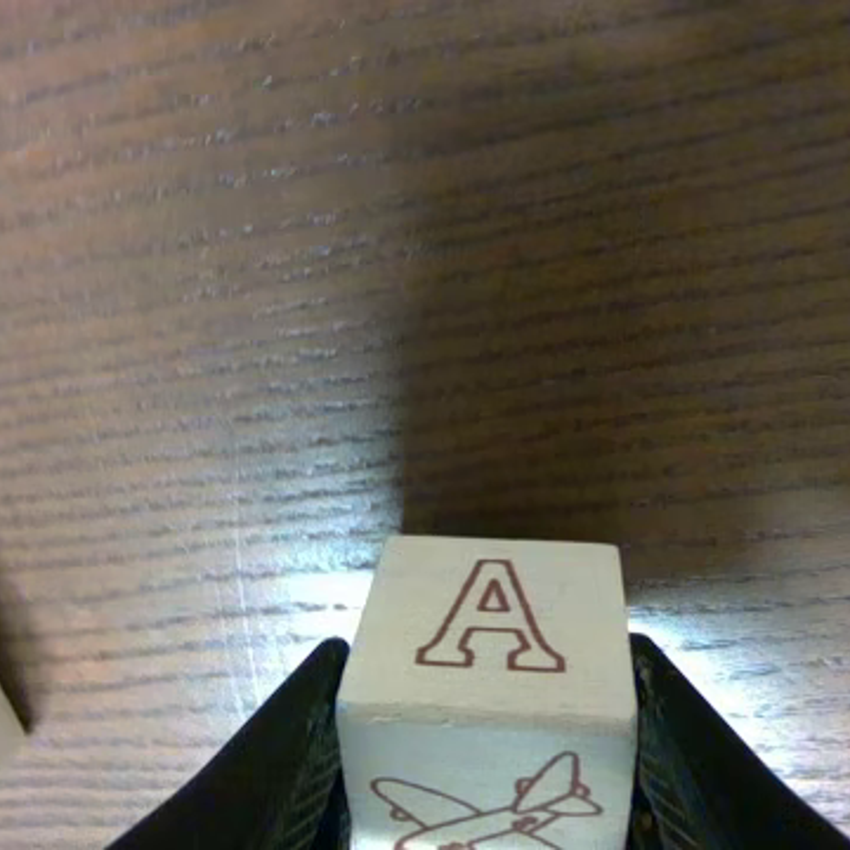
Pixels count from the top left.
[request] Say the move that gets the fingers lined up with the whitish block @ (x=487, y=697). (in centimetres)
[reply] 0.2 centimeters to the right and 1.5 centimeters up, roughly.
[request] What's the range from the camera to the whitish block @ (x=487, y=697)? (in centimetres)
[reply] 7.6 centimeters.
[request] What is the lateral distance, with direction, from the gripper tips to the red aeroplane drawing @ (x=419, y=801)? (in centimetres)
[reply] 0.5 centimeters to the left or so.
